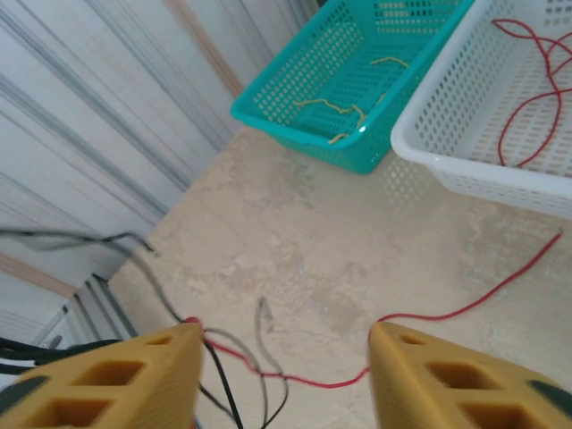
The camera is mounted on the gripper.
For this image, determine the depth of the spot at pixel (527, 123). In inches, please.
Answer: 16
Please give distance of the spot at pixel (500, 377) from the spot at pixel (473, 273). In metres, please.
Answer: 0.33
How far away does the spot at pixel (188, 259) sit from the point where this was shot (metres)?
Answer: 0.57
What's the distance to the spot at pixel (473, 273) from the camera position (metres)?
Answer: 0.36
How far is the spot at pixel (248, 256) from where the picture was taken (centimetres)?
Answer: 51
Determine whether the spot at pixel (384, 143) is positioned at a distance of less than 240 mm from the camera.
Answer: No
